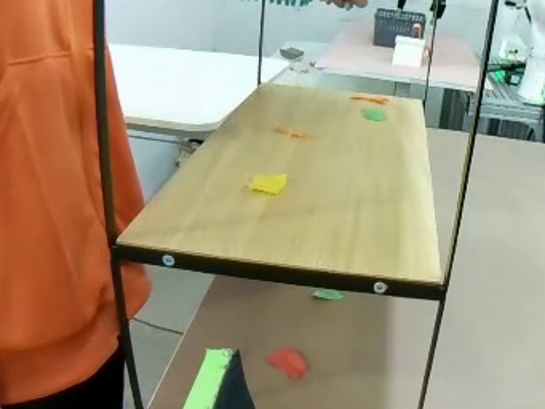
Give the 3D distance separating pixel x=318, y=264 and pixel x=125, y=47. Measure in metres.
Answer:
Approx. 1.436 metres.
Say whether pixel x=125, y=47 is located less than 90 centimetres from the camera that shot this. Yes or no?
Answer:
No.
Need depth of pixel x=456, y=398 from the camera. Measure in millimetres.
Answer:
Approx. 447 millimetres.
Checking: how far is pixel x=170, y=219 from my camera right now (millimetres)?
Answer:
Approx. 376 millimetres.
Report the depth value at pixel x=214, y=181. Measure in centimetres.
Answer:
Approx. 43.0 centimetres.
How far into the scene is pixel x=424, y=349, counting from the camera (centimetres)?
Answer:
Approx. 50.7 centimetres.
